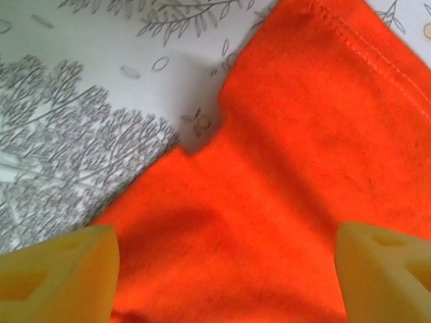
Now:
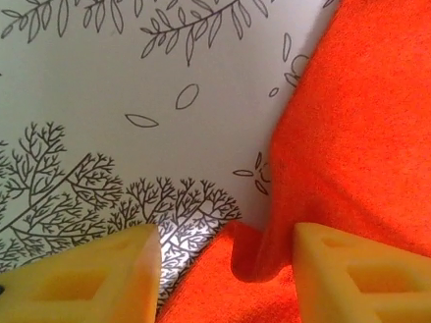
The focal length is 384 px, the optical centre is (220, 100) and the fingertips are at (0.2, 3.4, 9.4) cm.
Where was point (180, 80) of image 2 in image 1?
[158, 53]
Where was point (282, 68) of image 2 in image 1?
[220, 59]
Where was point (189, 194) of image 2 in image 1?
[151, 124]
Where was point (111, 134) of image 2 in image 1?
[111, 76]
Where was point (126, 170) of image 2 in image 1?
[115, 100]
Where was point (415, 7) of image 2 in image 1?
[306, 38]
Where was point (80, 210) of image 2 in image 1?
[82, 119]
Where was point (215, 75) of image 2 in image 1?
[179, 54]
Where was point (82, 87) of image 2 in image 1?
[99, 45]
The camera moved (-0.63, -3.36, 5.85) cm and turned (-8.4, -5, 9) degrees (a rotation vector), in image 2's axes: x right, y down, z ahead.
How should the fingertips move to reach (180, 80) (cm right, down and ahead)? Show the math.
Same point in image 1: (158, 53)
Lens distortion: small
Corrected for the turn = (158, 53) rotated by (8.4, 5, -9) degrees = (180, 3)
Parallax in y = 3 - 80 = -77 px
Pixels from centre = 3 - 100 = -97 px
Depth = (focal length × move down - pixels from centre × move ahead) / parallax = (384 × (-3.36) - (-97) × 5.85) / (-77) = (-1290.24 - (-567.45)) / (-77) = -722.79 / (-77) = 9.4 cm
Right of the camera = (x - centre x) × depth / focal length = (180 - 220) × 9.4 / 384 = -1.0 cm
Down from the camera = (y - centre y) × depth / focal length = (80 - 100) × 9.4 / 384 = -0.5 cm
From the fingertips = (right, down, depth) - fingertips = (-1.0, -0.5, 9.4) - (0.2, 3.4, 9.4) = (-1.2, -3.9, 0.0) cm
Between the fingers? no
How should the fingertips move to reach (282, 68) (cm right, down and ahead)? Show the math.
Same point in image 1: (220, 59)
Lens distortion: small
Corrected for the turn = (220, 59) rotated by (8.4, 5, -9) degrees = (243, -1)
Parallax in y = -1 - 68 = -69 px
Pixels from centre = -1 - 100 = -101 px
Depth = (focal length × move down - pixels from centre × move ahead) / parallax = (384 × (-3.36) - (-101) × 5.85) / (-69) = (-1290.24 - (-590.85)) / (-69) = -699.39 / (-69) = 10.1 cm
Right of the camera = (x - centre x) × depth / focal length = (282 - 220) × 10.1 / 384 = 1.6 cm
Down from the camera = (y - centre y) × depth / focal length = (68 - 100) × 10.1 / 384 = -0.8 cm
From the fingertips = (right, down, depth) - fingertips = (1.6, -0.8, 10.1) - (0.2, 3.4, 9.4) = (1.4, -4.2, 0.7) cm
Between the fingers? no
